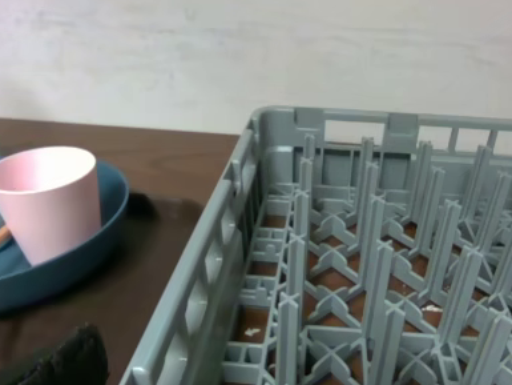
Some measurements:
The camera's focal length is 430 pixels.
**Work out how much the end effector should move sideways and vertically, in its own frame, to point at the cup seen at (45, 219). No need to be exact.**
19 cm left, then 7 cm down

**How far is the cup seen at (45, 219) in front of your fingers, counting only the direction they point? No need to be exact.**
about 21 cm

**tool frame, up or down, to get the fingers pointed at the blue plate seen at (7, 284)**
down

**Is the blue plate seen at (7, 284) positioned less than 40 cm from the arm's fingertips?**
yep

